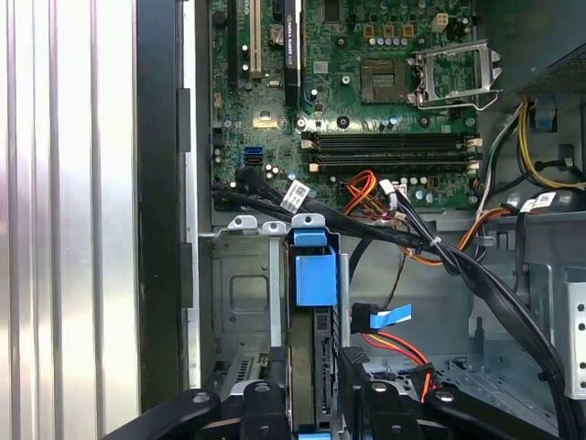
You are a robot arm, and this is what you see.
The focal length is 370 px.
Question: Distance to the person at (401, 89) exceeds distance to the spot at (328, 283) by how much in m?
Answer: I'd need a view that shows the person, and this one doesn't.

Question: How far into the scene is the spot at (333, 309), counting from the camera in m?
Answer: approximately 0.194m

Question: Let me know the depth of the cage at (244, 293). (Unit: m)
Answer: approximately 0.341m

